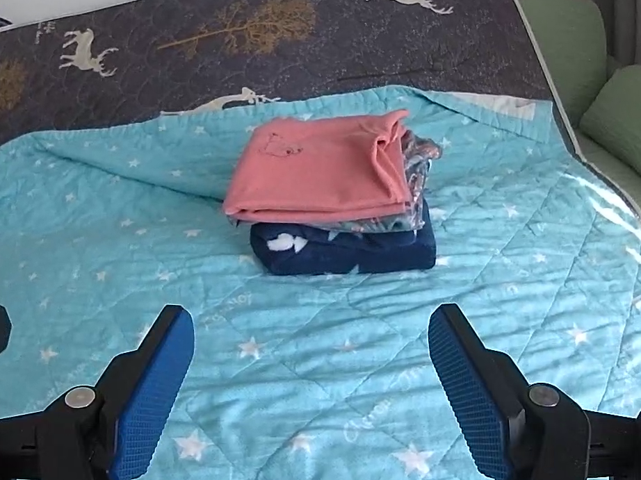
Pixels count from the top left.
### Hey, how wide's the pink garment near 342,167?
~176 millimeters

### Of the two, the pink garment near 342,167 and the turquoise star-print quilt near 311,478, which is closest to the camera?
the turquoise star-print quilt

